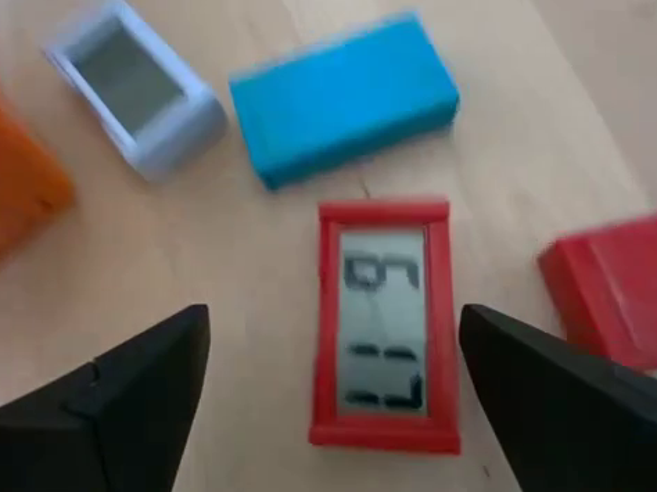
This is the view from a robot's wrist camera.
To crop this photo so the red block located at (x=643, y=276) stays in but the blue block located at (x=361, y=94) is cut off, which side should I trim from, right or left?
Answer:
left
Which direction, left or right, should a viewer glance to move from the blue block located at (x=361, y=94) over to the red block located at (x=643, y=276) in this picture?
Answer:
right
